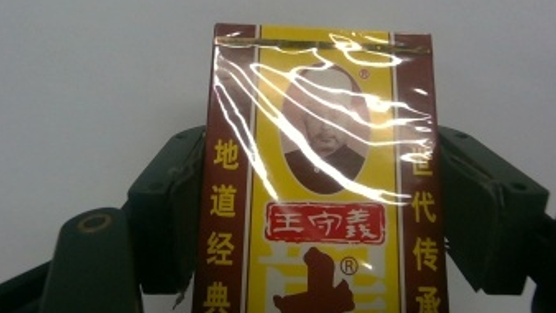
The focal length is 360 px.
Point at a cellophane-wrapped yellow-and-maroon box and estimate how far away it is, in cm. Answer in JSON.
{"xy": [321, 228], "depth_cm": 7.8}
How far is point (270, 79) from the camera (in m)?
0.087
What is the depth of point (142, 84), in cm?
14.9
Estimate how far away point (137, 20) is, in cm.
16.0
